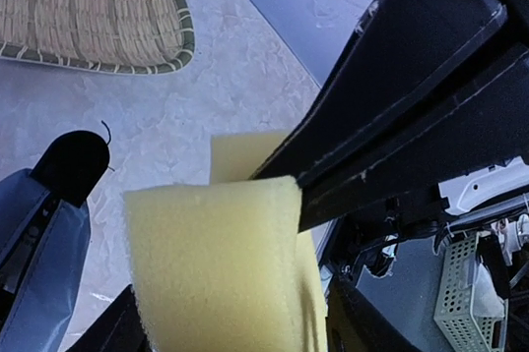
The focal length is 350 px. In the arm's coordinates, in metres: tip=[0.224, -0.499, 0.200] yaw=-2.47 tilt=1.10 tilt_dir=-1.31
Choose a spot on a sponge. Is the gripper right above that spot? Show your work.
Sponge: at (214, 275)
Where the gripper would land: (84, 294)
Offset right in the picture ≈ -0.029 m (as if seen from straight overhead; perspective puts the point's pixel right of the landing spot)
Offset up in the picture ≈ 0.004 m
Picture right, in the arm's axes = (cos(yaw), sin(yaw)) = (cos(-2.47), sin(-2.47)) = (-0.783, -0.622)
Picture up, in the arm's axes = (-sin(yaw), cos(yaw)) = (0.622, -0.783)
Move = offset right · picture right + offset up · picture up = -0.029 · (-0.783, -0.622) + 0.004 · (0.622, -0.783) = (0.025, 0.015) m
New position = tip + move = (0.224, -0.499) + (0.025, 0.015) = (0.249, -0.484) m
Distance to move = √(0.025² + 0.015²) = 0.029 m
Lined up (within 0.02 m)? 0.029 ≥ 0.02, so no
